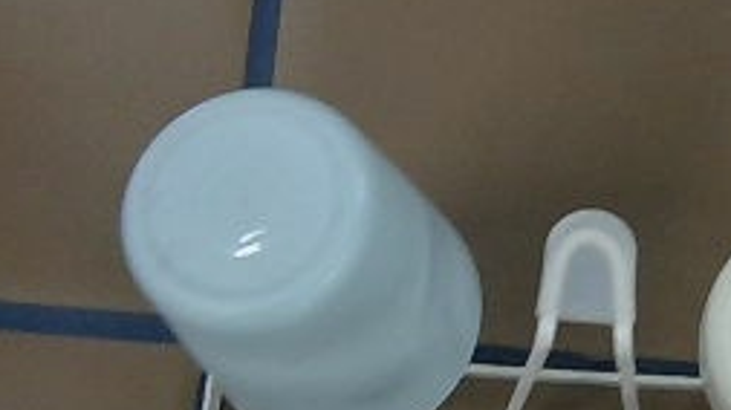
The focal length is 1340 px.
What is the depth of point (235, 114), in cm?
29.2
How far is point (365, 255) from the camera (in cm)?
28.7
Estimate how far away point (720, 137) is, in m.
0.456
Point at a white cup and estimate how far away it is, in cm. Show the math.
Pixel: (290, 255)
Opposite edges: (201, 361), (401, 173)
Span in the image = sqrt((401 - 201)^2 + (361 - 173)^2) = 274 px
Physical span ≈ 6.1 cm
Distance = focal length * physical span / span in the image = 1340 * 6.1 / 274 = 29.8 cm
